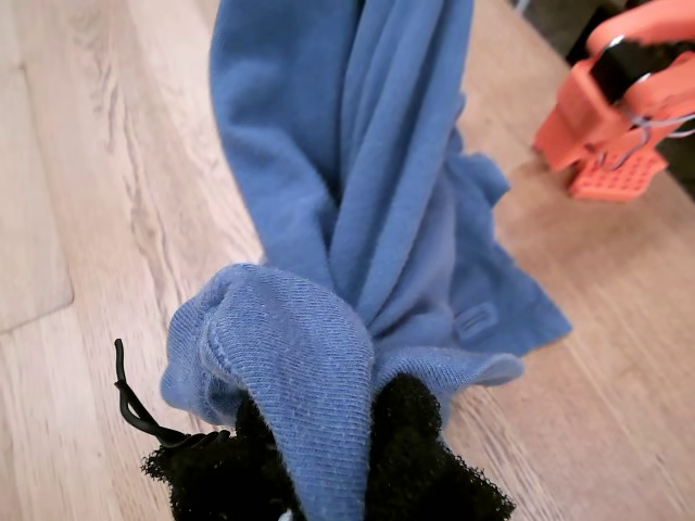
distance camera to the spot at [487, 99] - 14.5 inches
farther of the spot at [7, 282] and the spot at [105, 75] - the spot at [105, 75]
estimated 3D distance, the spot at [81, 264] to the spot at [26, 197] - 3.7 inches
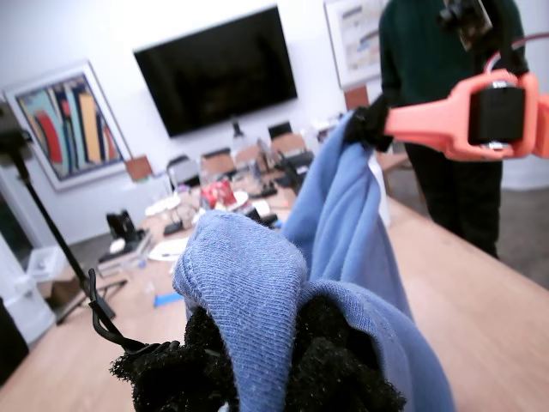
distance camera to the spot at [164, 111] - 113.2 inches
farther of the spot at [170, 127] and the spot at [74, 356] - the spot at [170, 127]
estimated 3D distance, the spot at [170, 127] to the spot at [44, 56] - 49.2 inches
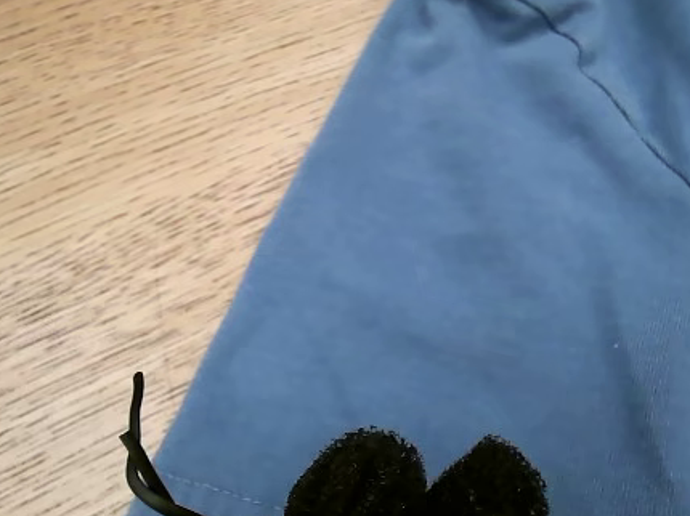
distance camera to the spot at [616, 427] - 4.9 inches
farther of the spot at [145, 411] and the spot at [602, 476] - the spot at [145, 411]
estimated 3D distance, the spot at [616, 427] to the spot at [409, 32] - 5.0 inches
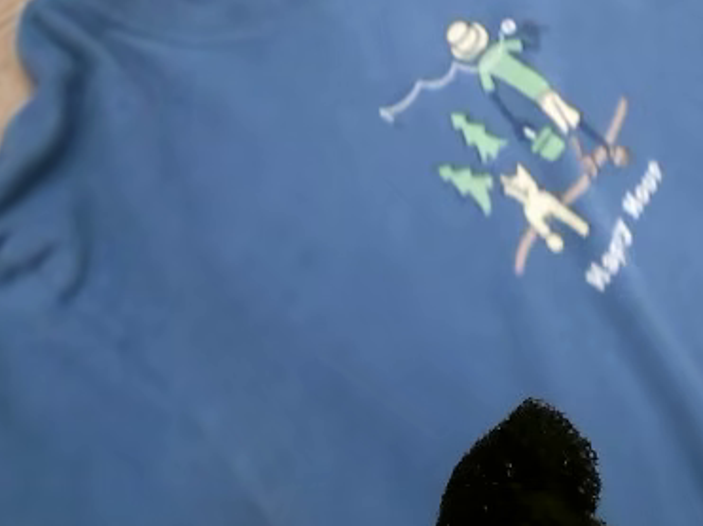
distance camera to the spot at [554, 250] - 11.0 inches
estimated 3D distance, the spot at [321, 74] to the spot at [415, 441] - 6.2 inches
